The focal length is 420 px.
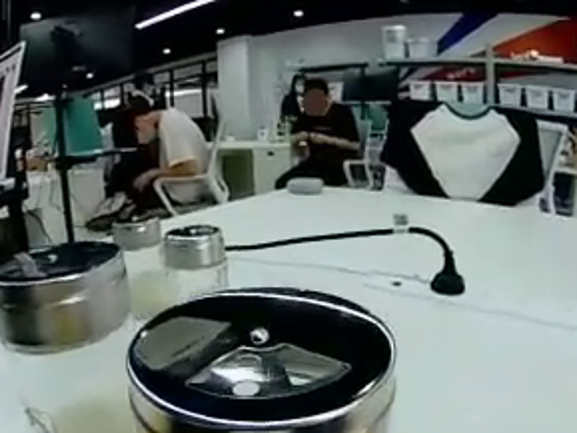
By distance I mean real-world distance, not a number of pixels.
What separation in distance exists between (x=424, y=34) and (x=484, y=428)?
554.3 centimetres

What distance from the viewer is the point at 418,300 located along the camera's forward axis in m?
0.385

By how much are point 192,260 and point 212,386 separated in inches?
8.87

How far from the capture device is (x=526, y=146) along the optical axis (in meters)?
1.040

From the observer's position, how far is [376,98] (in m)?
3.759

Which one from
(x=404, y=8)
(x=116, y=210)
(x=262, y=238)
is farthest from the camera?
(x=404, y=8)

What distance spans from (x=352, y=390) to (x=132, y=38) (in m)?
2.187

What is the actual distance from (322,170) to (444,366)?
2949 millimetres

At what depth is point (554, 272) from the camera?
453 millimetres

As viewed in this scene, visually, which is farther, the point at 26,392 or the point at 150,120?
the point at 150,120

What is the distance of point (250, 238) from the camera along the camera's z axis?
2.031ft

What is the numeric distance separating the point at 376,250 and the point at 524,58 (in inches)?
186.09

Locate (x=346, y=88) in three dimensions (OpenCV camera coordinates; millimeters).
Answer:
(556, -1233, 3897)

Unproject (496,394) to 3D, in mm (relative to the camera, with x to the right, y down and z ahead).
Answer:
(137, 110, 232)

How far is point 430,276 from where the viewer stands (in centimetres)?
44.5

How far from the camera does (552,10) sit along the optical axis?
12.419ft

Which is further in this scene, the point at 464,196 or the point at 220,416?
the point at 464,196

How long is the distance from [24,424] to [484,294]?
0.416 metres

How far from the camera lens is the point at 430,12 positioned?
474.7cm

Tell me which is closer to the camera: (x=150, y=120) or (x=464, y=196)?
(x=464, y=196)

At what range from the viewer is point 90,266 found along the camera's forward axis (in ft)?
0.416

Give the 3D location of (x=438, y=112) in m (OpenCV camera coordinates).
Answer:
(0.435, -0.312, 1.156)

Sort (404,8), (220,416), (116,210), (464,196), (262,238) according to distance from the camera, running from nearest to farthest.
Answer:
(220,416), (262,238), (464,196), (116,210), (404,8)
